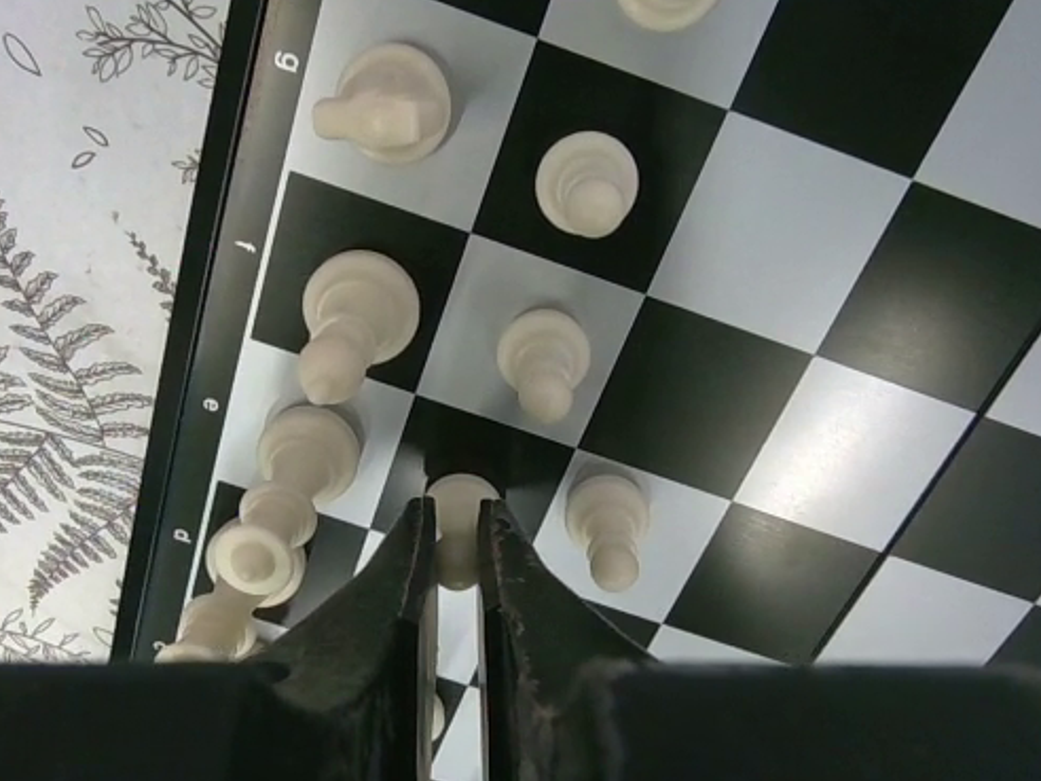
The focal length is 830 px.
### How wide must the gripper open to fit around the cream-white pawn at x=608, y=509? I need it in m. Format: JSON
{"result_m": 0.014}

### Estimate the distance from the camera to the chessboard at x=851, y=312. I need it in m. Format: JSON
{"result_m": 0.139}

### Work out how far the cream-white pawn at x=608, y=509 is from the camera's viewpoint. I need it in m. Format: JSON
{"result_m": 0.152}

